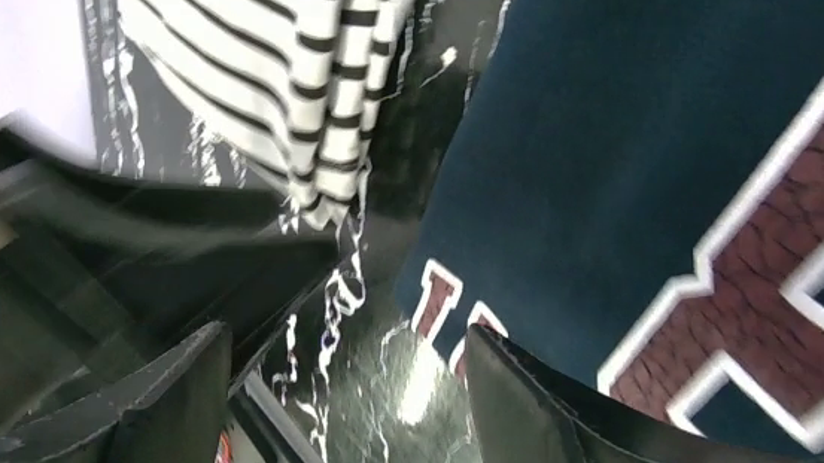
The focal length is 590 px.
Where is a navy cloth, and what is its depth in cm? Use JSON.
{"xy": [660, 54], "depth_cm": 11.8}
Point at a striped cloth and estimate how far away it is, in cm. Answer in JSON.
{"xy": [265, 5], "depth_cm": 22.8}
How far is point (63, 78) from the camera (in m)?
0.560
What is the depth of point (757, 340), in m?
0.117
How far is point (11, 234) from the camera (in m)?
0.163
